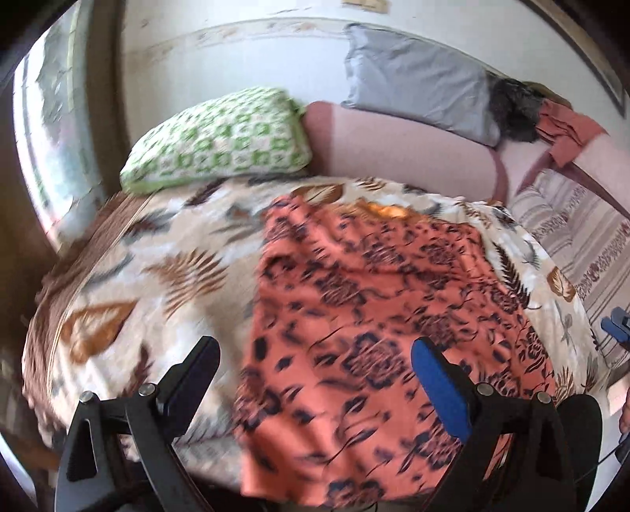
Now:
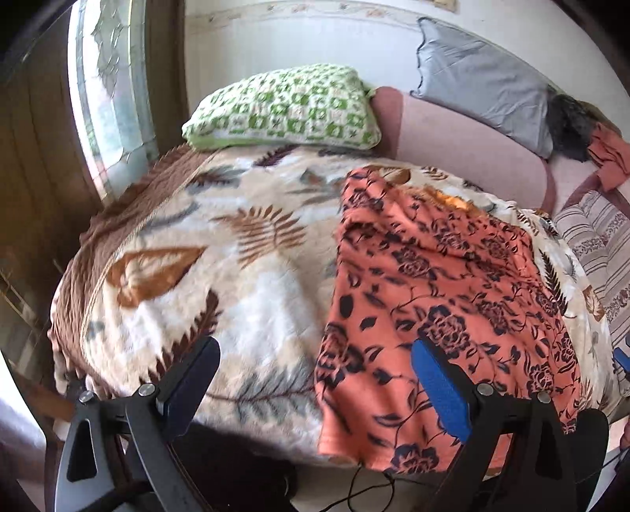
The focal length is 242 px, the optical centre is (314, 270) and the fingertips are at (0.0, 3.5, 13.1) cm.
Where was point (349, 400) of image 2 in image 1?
[270, 442]
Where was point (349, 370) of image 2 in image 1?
[267, 412]
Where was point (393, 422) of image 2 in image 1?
[320, 460]
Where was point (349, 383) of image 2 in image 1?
[268, 425]
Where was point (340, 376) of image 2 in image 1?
[258, 419]
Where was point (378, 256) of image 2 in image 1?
[298, 289]
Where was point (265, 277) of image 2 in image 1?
[183, 328]
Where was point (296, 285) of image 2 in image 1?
[210, 333]
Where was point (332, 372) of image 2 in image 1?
[249, 417]
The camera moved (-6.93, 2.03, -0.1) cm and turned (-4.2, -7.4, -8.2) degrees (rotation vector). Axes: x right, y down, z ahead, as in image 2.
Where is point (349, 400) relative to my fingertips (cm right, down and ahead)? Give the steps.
In image 1: (270, 442)
Lens distortion: too large to triangulate
Depth by eye ≈ 19.6 cm
Right of the camera ≈ 3.2 cm
Down from the camera ≈ 11.8 cm
Offset = (right, down, depth) - fingertips = (3.2, 11.8, 19.6) - (0.0, 3.5, 13.1) = (3.2, 8.3, 6.5) cm
If I closed now, would that point be between the fingertips? no
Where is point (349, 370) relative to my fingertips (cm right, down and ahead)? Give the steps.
In image 1: (267, 412)
Lens distortion: too large to triangulate
Depth by eye ≈ 21.2 cm
Right of the camera ≈ 3.3 cm
Down from the camera ≈ 9.3 cm
Offset = (right, down, depth) - fingertips = (3.3, 9.3, 21.2) - (0.0, 3.5, 13.1) = (3.3, 5.8, 8.1) cm
If I closed now, would that point be between the fingertips? no
